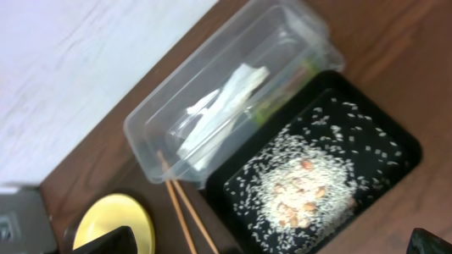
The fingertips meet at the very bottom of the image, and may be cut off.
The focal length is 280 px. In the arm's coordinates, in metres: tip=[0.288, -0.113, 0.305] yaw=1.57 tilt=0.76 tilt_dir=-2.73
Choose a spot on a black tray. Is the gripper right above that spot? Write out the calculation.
Black tray: pixel (327, 93)
Spot straight below the gripper: (349, 230)
Gap right in the picture ~ -0.018 m
Gap up in the picture ~ 0.206 m
Picture right, in the arm's axes = (cos(yaw), sin(yaw)) = (cos(1.57), sin(1.57)) = (0.001, 1.000)
Picture up, in the arm's axes = (-sin(yaw), cos(yaw)) = (-1.000, 0.001)
Move = gap right * picture right + gap up * picture up = -0.018 * (0.001, 1.000) + 0.206 * (-1.000, 0.001) = (-0.206, -0.018) m
Target = tip + move = (0.288, -0.113) + (-0.206, -0.018) = (0.082, -0.131) m
Distance to move = sqrt((-0.206)**2 + (-0.018)**2) = 0.207 m
Lined up (within 0.02 m)? 0.207 >= 0.02, so no
